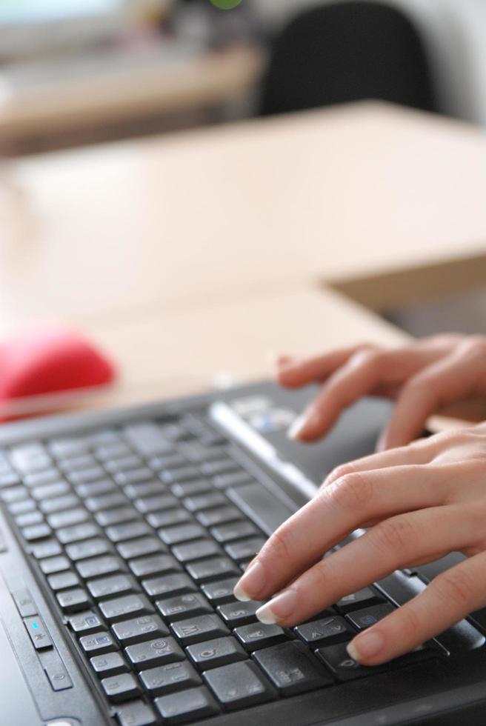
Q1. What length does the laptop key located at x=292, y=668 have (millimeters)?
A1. Roughly 30 mm

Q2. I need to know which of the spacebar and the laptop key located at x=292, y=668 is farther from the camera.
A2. The spacebar

